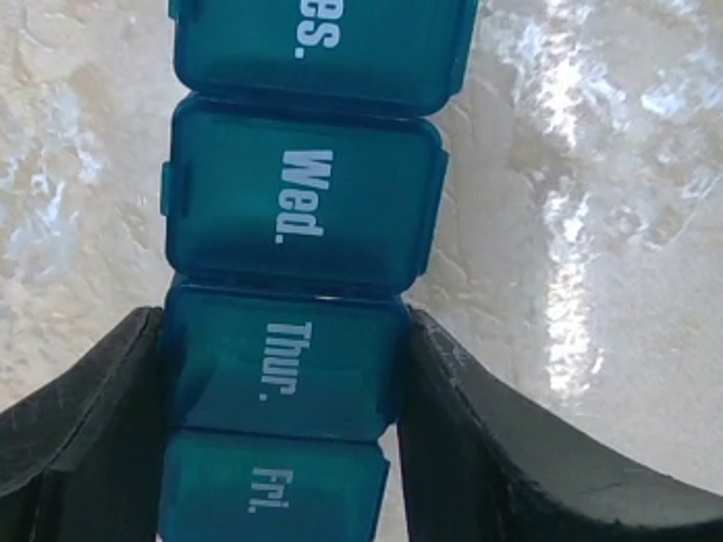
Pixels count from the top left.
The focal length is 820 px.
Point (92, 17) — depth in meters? 0.207 m or so.
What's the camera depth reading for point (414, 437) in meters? It's about 0.127 m away.
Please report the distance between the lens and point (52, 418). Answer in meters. Point (52, 418) sits about 0.090 m away.
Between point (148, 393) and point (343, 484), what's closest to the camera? Point (148, 393), I think.
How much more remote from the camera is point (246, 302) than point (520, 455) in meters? Roughly 0.040 m farther from the camera.
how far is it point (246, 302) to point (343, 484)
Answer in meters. My estimate is 0.040 m.
